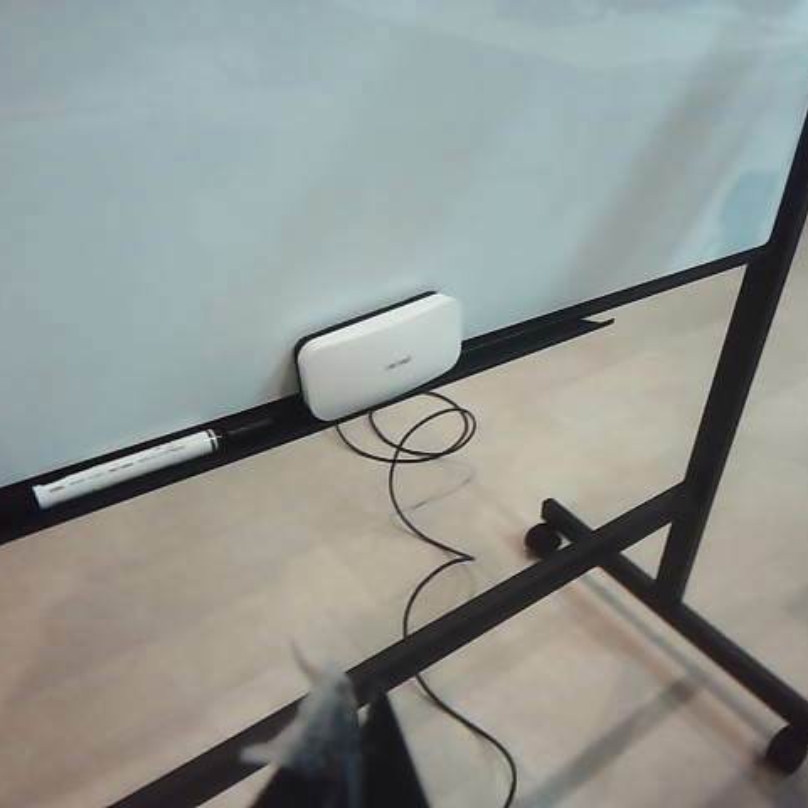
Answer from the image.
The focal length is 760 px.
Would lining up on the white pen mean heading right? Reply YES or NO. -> NO
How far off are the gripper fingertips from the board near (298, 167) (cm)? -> approximately 41.1 cm
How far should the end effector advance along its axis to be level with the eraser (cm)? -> approximately 41.4 cm
